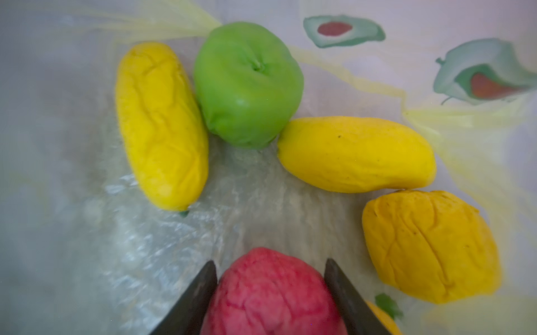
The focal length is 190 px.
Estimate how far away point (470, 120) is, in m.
0.230
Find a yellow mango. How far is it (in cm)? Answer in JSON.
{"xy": [354, 153], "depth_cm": 12.6}
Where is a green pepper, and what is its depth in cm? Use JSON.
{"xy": [247, 84], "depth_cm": 10.6}
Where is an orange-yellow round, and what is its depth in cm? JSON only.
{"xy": [430, 246], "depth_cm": 10.7}
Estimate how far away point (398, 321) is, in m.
0.148
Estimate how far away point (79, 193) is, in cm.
13.2
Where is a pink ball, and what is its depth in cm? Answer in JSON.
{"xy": [270, 299], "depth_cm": 7.0}
